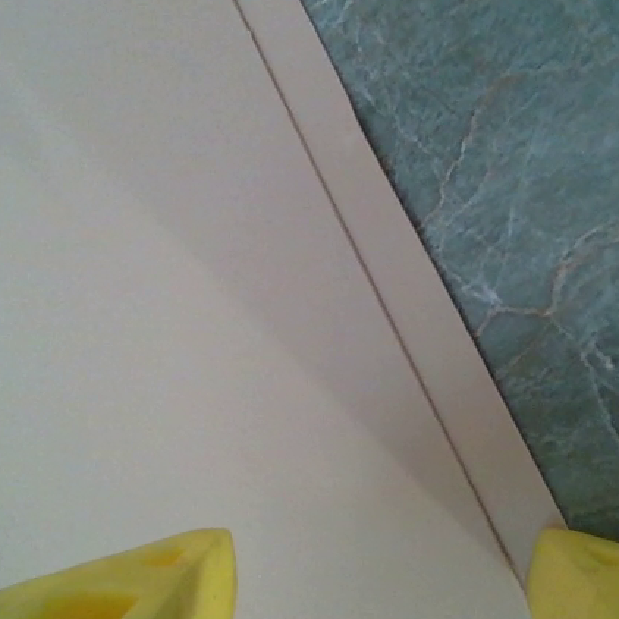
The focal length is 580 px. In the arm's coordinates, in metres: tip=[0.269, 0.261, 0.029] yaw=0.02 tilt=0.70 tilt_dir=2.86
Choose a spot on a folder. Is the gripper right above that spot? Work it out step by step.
Folder: pixel (131, 316)
Where the gripper would land: (431, 521)
Error right in the image ≈ -0.088 m
Error up in the image ≈ 0.027 m
Image right, in the arm's axes = (cos(yaw), sin(yaw)) = (cos(0.02), sin(0.02)) = (1.000, 0.020)
Image up, in the arm's axes = (-sin(yaw), cos(yaw)) = (-0.020, 1.000)
Move = error right * image right + error up * image up = -0.088 * (1.000, 0.020) + 0.027 * (-0.020, 1.000) = (-0.089, 0.025) m
New position = tip + move = (0.269, 0.261) + (-0.089, 0.025) = (0.180, 0.286) m
Length of the move = sqrt((-0.089)^2 + 0.025^2) = 0.092 m
Lined up (within 0.02 m)? 0.092 >= 0.02, so no
